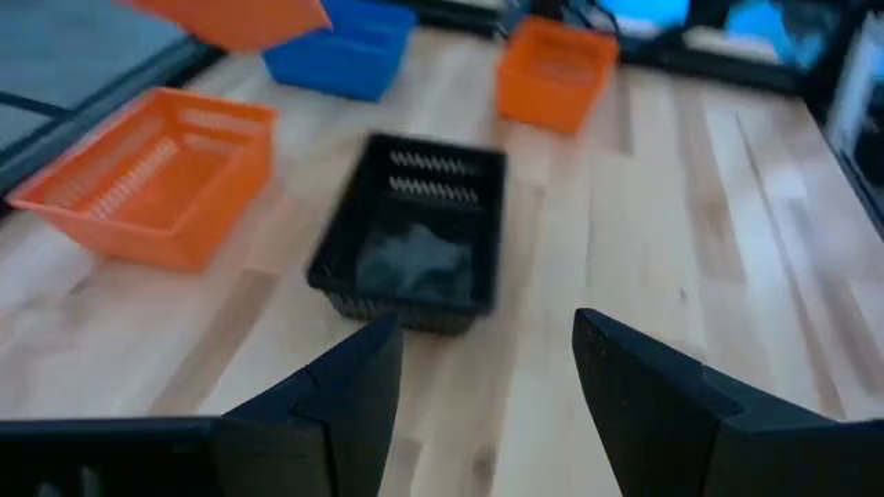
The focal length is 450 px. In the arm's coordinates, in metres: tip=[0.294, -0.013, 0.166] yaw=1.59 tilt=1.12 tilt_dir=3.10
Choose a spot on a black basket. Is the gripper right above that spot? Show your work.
Black basket: pixel (424, 188)
Spot straight below the gripper: below the image
Error right in the image ≈ -0.011 m
Error up in the image ≈ 0.240 m
Image right, in the arm's axes = (cos(yaw), sin(yaw)) = (cos(1.59), sin(1.59)) = (-0.019, 1.000)
Image up, in the arm's axes = (-sin(yaw), cos(yaw)) = (-1.000, -0.019)
Move = error right * image right + error up * image up = -0.011 * (-0.019, 1.000) + 0.240 * (-1.000, -0.019) = (-0.240, -0.016) m
New position = tip + move = (0.294, -0.013) + (-0.240, -0.016) = (0.054, -0.029) m
Distance to move = sqrt((-0.240)^2 + (-0.016)^2) = 0.241 m
Lined up (within 0.02 m)? 0.241 >= 0.02, so no
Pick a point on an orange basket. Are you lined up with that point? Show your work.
Orange basket: pixel (145, 193)
Spot straight below the gripper: below the image
Error right in the image ≈ -0.240 m
Error up in the image ≈ 0.227 m
Image right, in the arm's axes = (cos(yaw), sin(yaw)) = (cos(1.59), sin(1.59)) = (-0.019, 1.000)
Image up, in the arm's axes = (-sin(yaw), cos(yaw)) = (-1.000, -0.019)
Move = error right * image right + error up * image up = -0.240 * (-0.019, 1.000) + 0.227 * (-1.000, -0.019) = (-0.222, -0.244) m
New position = tip + move = (0.294, -0.013) + (-0.222, -0.244) = (0.072, -0.257) m
Distance to move = sqrt((-0.222)^2 + (-0.244)^2) = 0.330 m
Lined up (within 0.02 m)? 0.330 >= 0.02, so no
